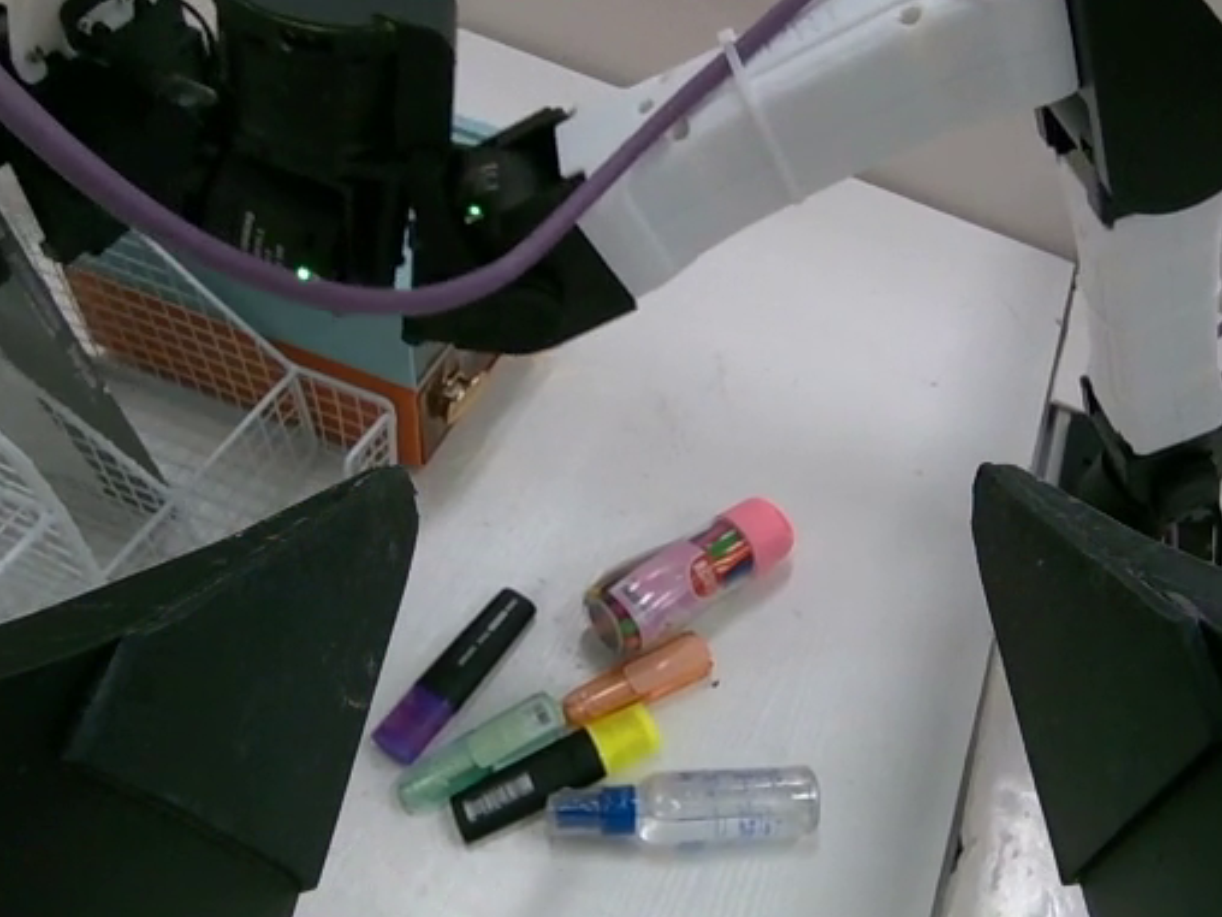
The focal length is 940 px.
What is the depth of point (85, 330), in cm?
58.2
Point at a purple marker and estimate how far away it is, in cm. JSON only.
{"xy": [463, 667], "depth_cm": 48.8}
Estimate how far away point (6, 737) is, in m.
0.067
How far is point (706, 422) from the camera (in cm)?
65.1
